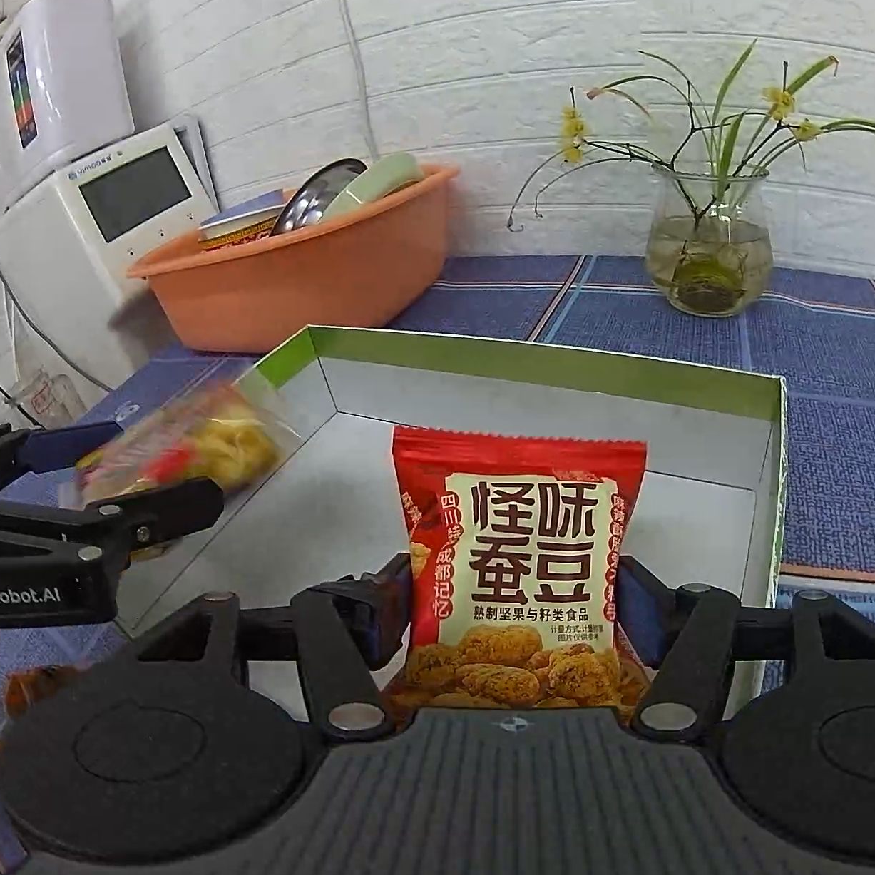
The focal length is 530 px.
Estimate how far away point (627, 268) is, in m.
0.519
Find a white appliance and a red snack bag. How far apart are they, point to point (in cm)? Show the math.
White appliance: pixel (101, 205), depth ≈ 48.2 cm
Red snack bag: pixel (522, 561), depth ≈ 12.5 cm
Gap in the image plane ≈ 62.9 cm
Depth gap = 48.2 - 12.5 = 35.7 cm
Straight-line distance = sqrt(gap in the image plane^2 + depth gap^2) = sqrt(62.9^2 + 35.7^2) = 72.3 cm
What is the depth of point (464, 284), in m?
0.536
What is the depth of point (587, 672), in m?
0.109
